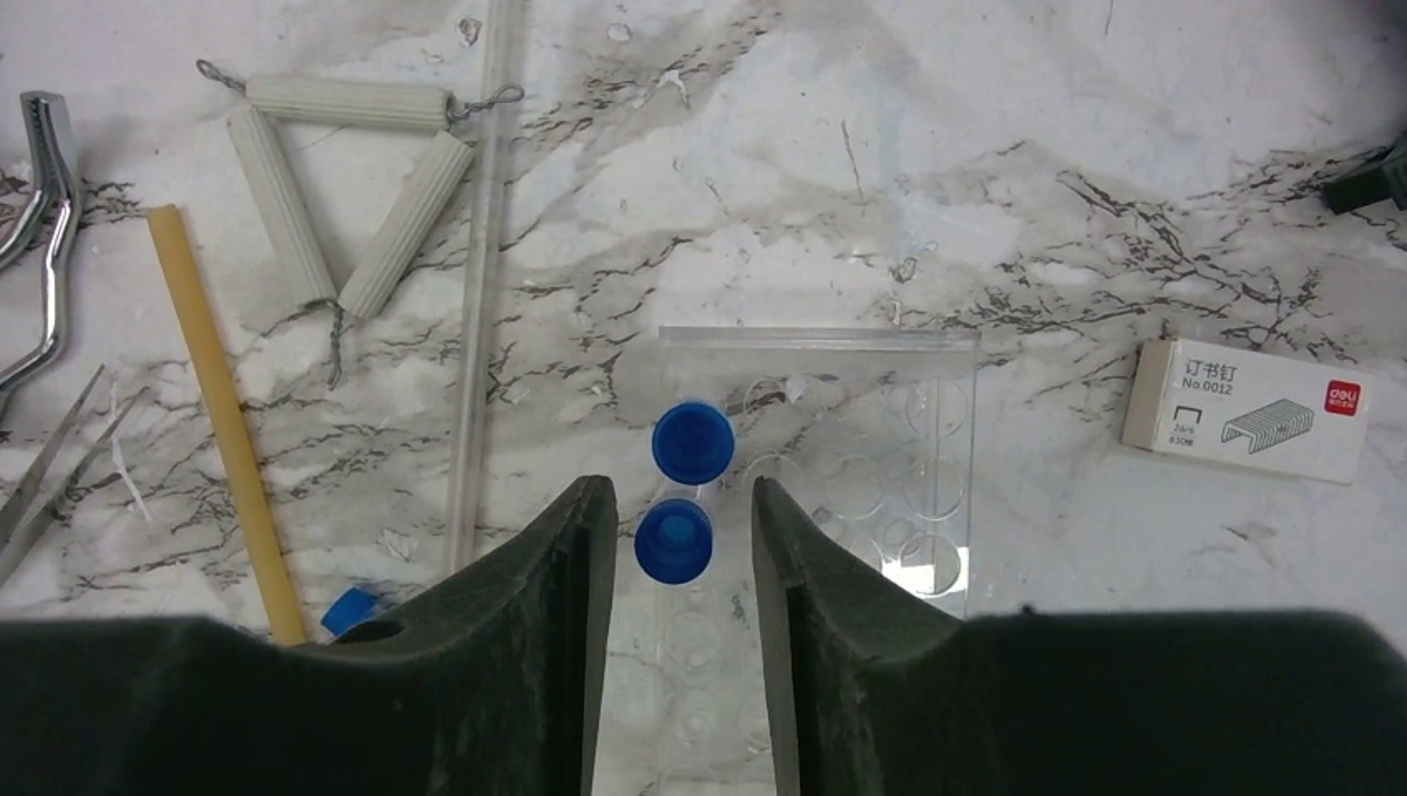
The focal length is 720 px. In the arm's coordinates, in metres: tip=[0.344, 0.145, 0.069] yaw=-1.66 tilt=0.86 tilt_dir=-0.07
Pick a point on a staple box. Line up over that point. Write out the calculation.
Staple box: at (1250, 410)
Spot straight below the gripper: (682, 493)
Error right in the image ≈ 0.146 m
Error up in the image ≈ 0.016 m
Image right, in the arm's axes = (cos(yaw), sin(yaw)) = (cos(-1.66), sin(-1.66)) = (-0.089, -0.996)
Image up, in the arm's axes = (-sin(yaw), cos(yaw)) = (0.996, -0.089)
Move = error right × image right + error up × image up = 0.146 × (-0.089, -0.996) + 0.016 × (0.996, -0.089) = (0.003, -0.147) m
Goal = tip + move = (0.344, 0.145) + (0.003, -0.147) = (0.347, -0.002) m
Distance to move = √(0.003² + (-0.147)²) = 0.147 m
Already lined up (within 0.02 m)? 0.147 ≥ 0.02, so no
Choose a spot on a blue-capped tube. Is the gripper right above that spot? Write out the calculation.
Blue-capped tube: at (676, 541)
Spot straight below the gripper: (682, 493)
Error right in the image ≈ 0.001 m
Error up in the image ≈ -0.003 m
Image right, in the arm's axes = (cos(yaw), sin(yaw)) = (cos(-1.66), sin(-1.66)) = (-0.089, -0.996)
Image up, in the arm's axes = (-sin(yaw), cos(yaw)) = (0.996, -0.089)
Move = error right × image right + error up × image up = 0.001 × (-0.089, -0.996) + (-0.003) × (0.996, -0.089) = (-0.003, -0.001) m
Goal = tip + move = (0.344, 0.145) + (-0.003, -0.001) = (0.341, 0.144) m
Distance to move = √((-0.003)² + (-0.001)²) = 0.003 m
Lined up (within 0.02 m)? 0.003 < 0.02, so yes
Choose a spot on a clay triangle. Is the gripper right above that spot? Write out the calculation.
Clay triangle: at (332, 199)
Spot straight below the gripper: (682, 493)
Error right in the image ≈ -0.099 m
Error up in the image ≈ 0.076 m
Image right, in the arm's axes = (cos(yaw), sin(yaw)) = (cos(-1.66), sin(-1.66)) = (-0.089, -0.996)
Image up, in the arm's axes = (-sin(yaw), cos(yaw)) = (0.996, -0.089)
Move = error right × image right + error up × image up = -0.099 × (-0.089, -0.996) + 0.076 × (0.996, -0.089) = (0.085, 0.092) m
Goal = tip + move = (0.344, 0.145) + (0.085, 0.092) = (0.429, 0.237) m
Distance to move = √(0.085² + 0.092²) = 0.125 m
Lined up (within 0.02 m)? 0.125 ≥ 0.02, so no
